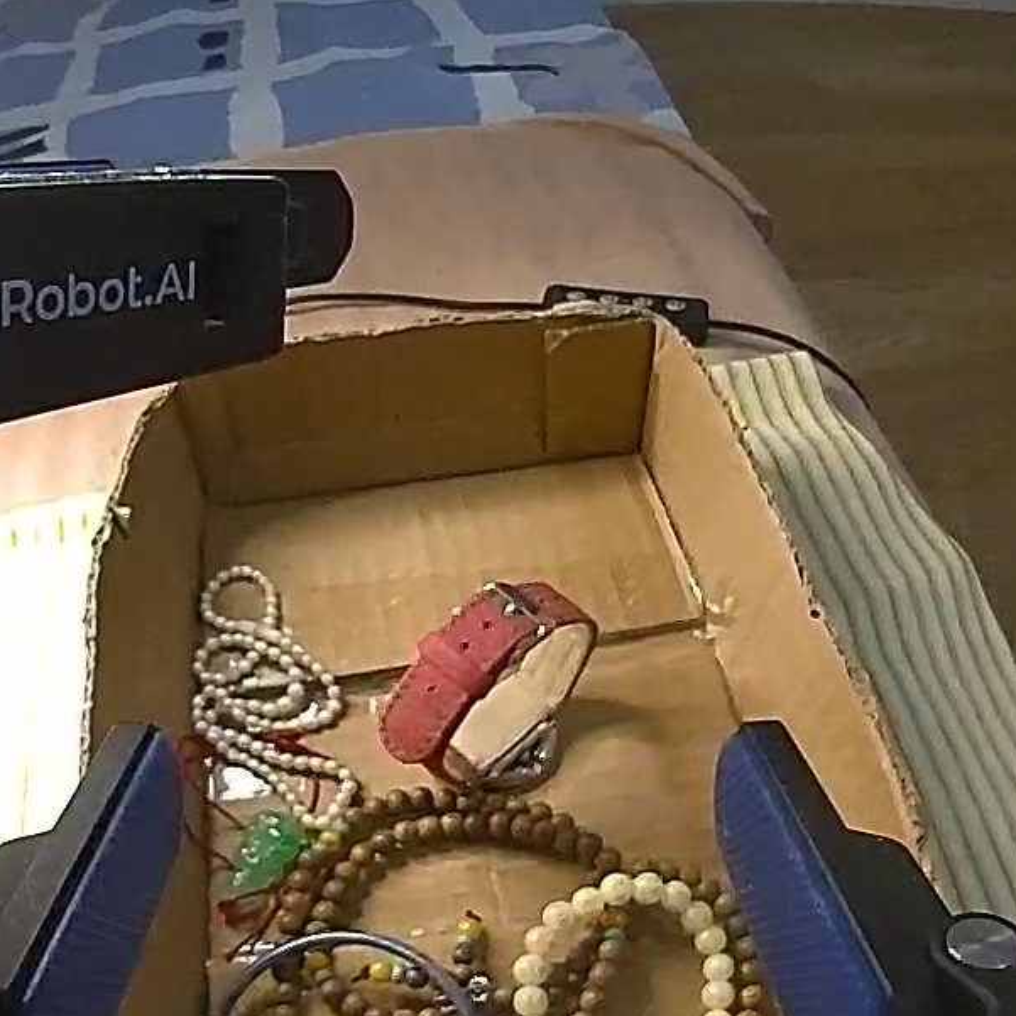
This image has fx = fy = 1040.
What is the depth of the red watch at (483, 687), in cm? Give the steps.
Actual span ≈ 5.6 cm
Edges: (438, 778), (537, 581)
Span in the image = √((537 - 438)² + (778 - 581)²) = 220 px
Distance = focal length × actual span / span in the image = 1040 × 5.6 / 220 = 26.5 cm
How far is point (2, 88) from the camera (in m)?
0.717
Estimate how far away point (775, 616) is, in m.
0.265
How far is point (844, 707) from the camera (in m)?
0.228
